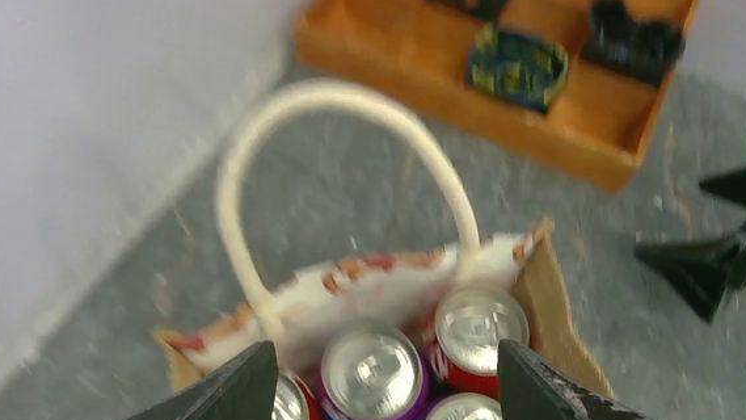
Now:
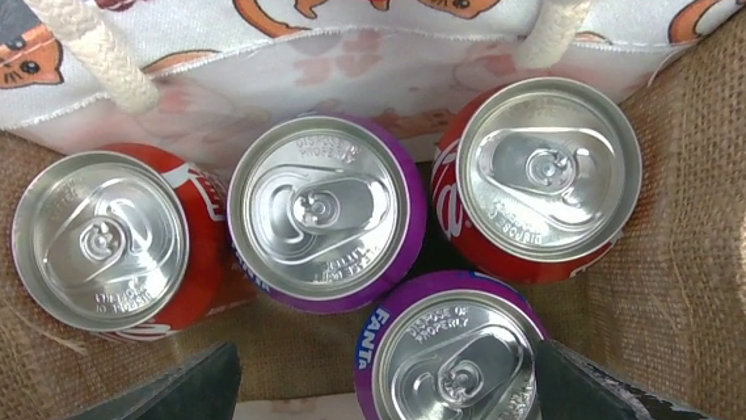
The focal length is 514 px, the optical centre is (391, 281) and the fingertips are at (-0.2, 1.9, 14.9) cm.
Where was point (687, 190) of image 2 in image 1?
[547, 321]
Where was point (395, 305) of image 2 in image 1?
[423, 416]
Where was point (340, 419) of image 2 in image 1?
out of view
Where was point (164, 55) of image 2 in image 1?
[290, 313]
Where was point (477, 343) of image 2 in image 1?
out of view
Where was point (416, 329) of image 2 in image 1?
out of view
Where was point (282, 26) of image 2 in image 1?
[341, 289]
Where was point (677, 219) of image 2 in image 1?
[548, 335]
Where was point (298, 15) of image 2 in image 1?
[350, 283]
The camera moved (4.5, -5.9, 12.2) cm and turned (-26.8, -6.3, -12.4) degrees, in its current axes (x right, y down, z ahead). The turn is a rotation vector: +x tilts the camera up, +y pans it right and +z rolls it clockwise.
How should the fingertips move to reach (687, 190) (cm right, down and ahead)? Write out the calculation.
Same point in image 1: (547, 321)
Lens distortion: small
With the camera's turn undone = (547, 321) rotated by (26.8, 6.3, 12.4) degrees = (638, 113)
Parallax in y = 113 - 190 = -77 px
Pixels from centre = 113 - 281 = -168 px
Depth = (focal length · move down - pixels from centre · move ahead) / parallax = (514 · (-5.9) - (-168) · 12.2) / (-77) = (-3032.6 - (-2049.6)) / (-77) = -983 / (-77) = 12.8 cm
Right of the camera = (x - centre x) · depth / focal length = (687 - 391) · 12.8 / 514 = 7.4 cm
Down from the camera = (y - centre y) · depth / focal length = (190 - 281) · 12.8 / 514 = -2.3 cm
From the fingertips = (right, down, depth) - fingertips = (7.4, -2.3, 12.8) - (-0.2, 1.9, 14.9) = (7.6, -4.2, -2.1) cm
Would closing now pinch that exact spot? no
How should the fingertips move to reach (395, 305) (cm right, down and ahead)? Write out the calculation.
Same point in image 1: (423, 416)
Lens distortion: small
With the camera's turn undone = (423, 416) rotated by (26.8, 6.3, 12.4) degrees = (477, 183)
Parallax in y = 183 - 305 = -122 px
Pixels from centre = 183 - 281 = -98 px
Depth = (focal length · move down - pixels from centre · move ahead) / parallax = (514 · (-5.9) - (-98) · 12.2) / (-122) = (-3032.6 - (-1195.6)) / (-122) = -1837 / (-122) = 15.1 cm
Right of the camera = (x - centre x) · depth / focal length = (395 - 391) · 15.1 / 514 = 0.1 cm
Down from the camera = (y - centre y) · depth / focal length = (305 - 281) · 15.1 / 514 = 0.7 cm
From the fingertips = (right, down, depth) - fingertips = (0.1, 0.7, 15.1) - (-0.2, 1.9, 14.9) = (0.3, -1.2, 0.2) cm
Would closing now pinch that exact spot? maybe
